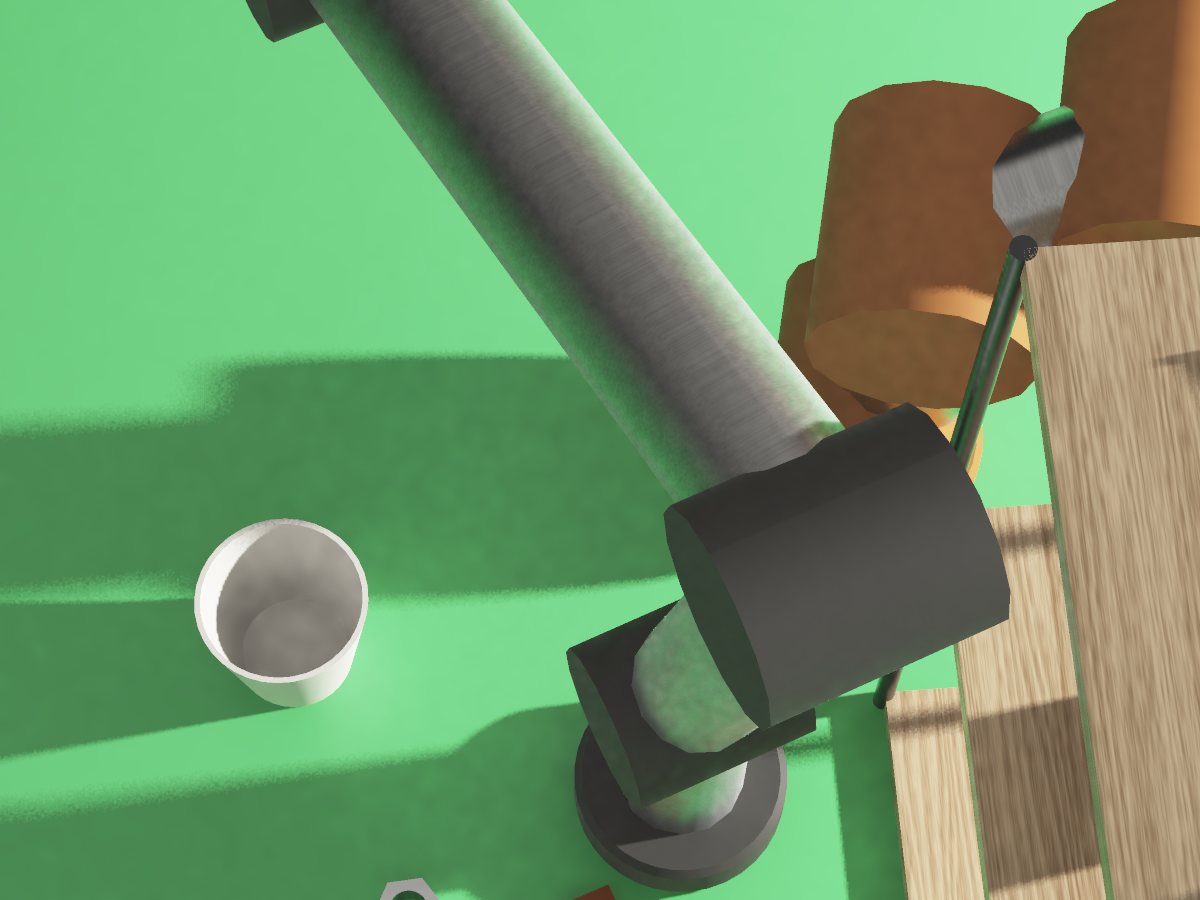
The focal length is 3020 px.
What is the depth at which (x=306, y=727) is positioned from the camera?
65.08 inches

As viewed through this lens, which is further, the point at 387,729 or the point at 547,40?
the point at 547,40

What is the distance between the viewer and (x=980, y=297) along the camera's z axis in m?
1.308

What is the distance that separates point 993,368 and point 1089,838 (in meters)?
0.238

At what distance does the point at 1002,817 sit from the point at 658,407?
1.109ft

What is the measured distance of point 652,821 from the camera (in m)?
1.588

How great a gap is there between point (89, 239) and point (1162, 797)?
898mm

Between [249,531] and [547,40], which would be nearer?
[249,531]

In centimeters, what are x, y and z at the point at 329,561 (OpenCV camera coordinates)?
(-14.6, 6.0, 162.6)

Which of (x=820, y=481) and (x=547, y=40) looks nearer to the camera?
(x=820, y=481)

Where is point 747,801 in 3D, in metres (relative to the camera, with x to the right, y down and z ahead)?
(0.078, 0.186, 1.603)

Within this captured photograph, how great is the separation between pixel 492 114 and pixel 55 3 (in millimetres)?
721

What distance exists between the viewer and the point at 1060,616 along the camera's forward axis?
1372 millimetres

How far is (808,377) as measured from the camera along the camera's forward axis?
159.0 cm

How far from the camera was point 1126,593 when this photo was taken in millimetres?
1083

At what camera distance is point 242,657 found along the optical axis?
1.663m

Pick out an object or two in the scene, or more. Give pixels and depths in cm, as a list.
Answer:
- cup (283, 609): 167.4 cm

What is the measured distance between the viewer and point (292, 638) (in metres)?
1.668
